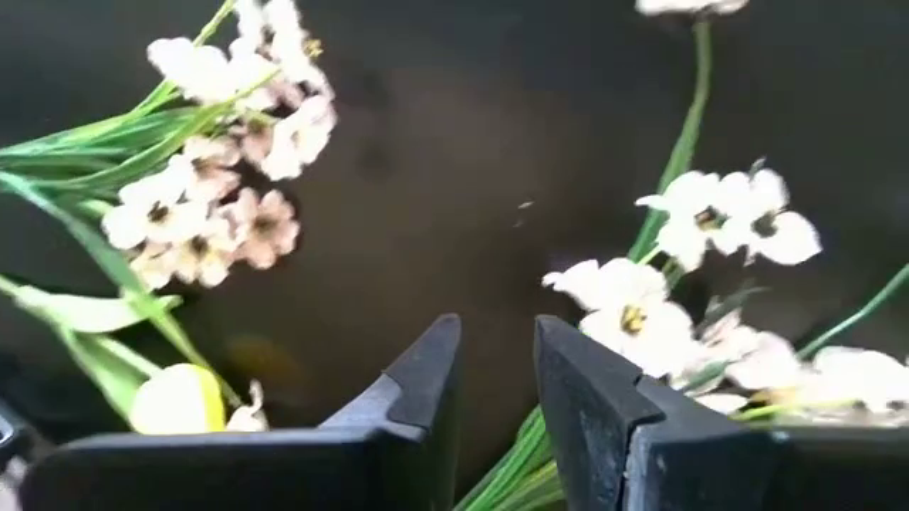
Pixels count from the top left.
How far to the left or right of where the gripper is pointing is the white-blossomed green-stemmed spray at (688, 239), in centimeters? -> Right 6.0 centimeters.
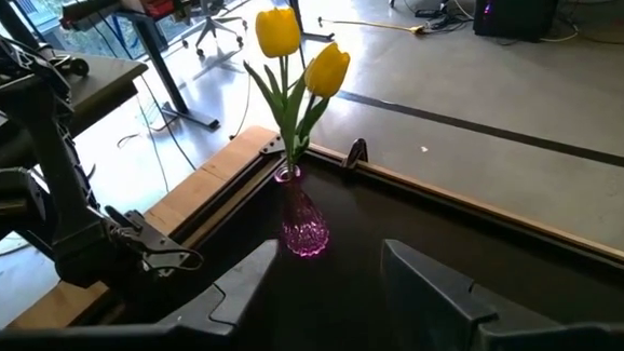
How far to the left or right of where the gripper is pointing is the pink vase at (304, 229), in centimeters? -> Left 1.2 centimeters.
